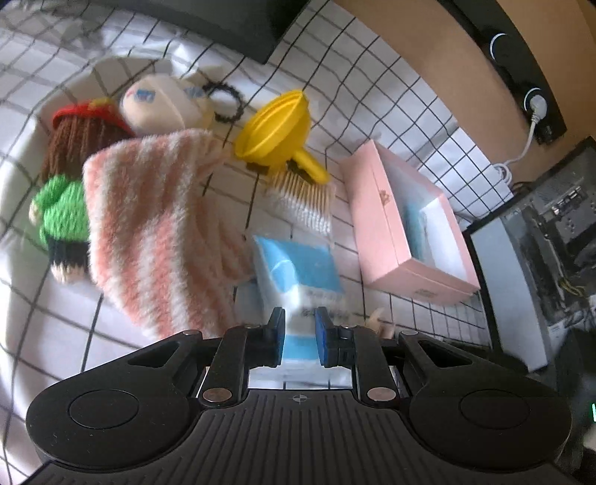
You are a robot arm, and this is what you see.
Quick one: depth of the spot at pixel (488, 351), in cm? The spot at pixel (488, 351) is at a depth of 38.7 centimetres.
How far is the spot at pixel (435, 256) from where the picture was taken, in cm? Looking through the camera, the spot at pixel (435, 256) is about 42.6 centimetres away.
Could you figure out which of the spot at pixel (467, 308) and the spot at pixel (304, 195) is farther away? Of the two, the spot at pixel (467, 308) and the spot at pixel (304, 195), the farther is the spot at pixel (467, 308).
